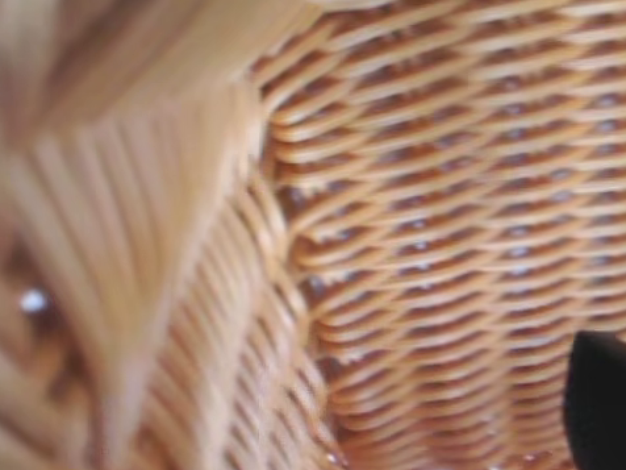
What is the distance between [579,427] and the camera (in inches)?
4.61

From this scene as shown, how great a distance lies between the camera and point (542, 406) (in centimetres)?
17.4

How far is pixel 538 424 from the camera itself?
177mm

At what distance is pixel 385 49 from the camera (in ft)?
0.451

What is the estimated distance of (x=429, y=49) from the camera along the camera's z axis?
13.8cm

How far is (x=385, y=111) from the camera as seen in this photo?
0.465 ft

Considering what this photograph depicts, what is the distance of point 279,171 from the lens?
0.472 ft

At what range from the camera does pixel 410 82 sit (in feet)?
0.458

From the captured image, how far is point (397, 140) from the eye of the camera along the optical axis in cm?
14.3
